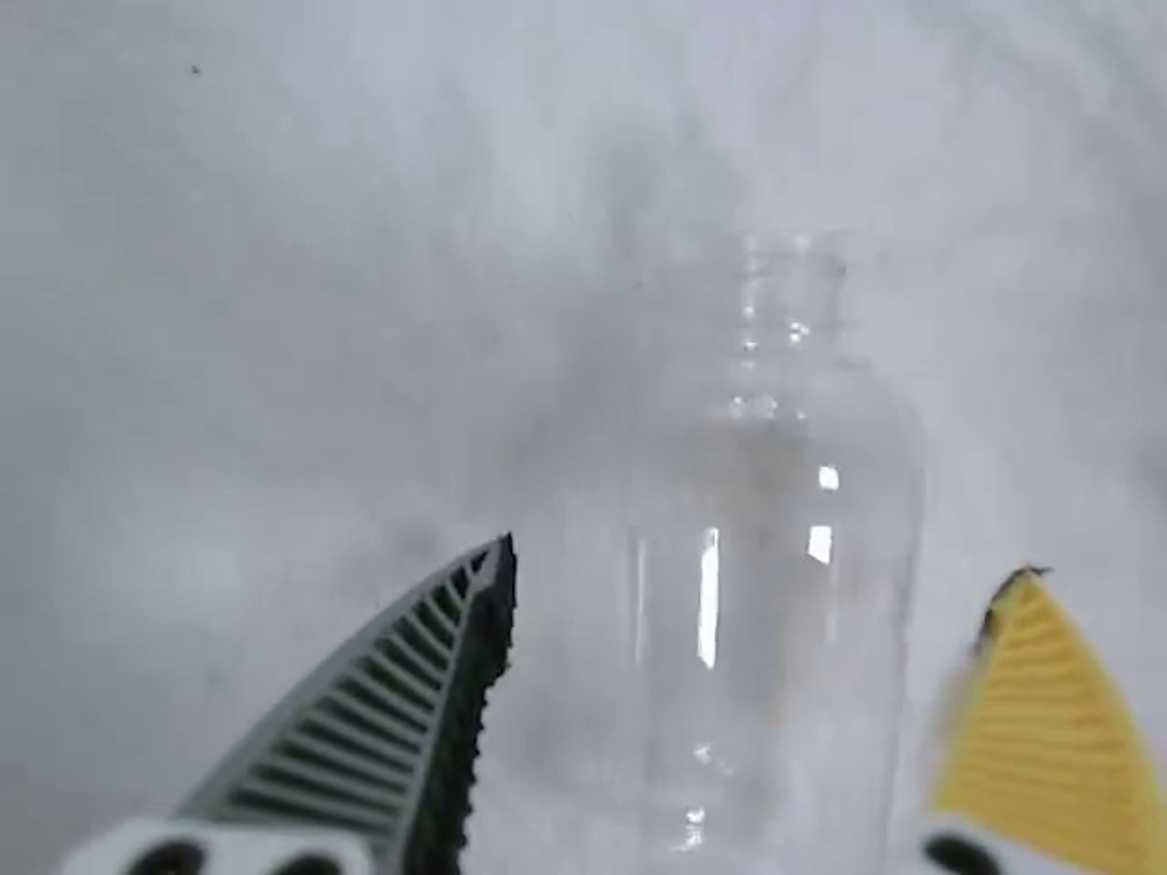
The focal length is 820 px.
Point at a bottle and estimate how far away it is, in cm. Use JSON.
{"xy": [775, 474], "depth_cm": 13.5}
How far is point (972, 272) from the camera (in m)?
0.126
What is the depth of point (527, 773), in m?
0.150
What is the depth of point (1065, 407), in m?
0.131
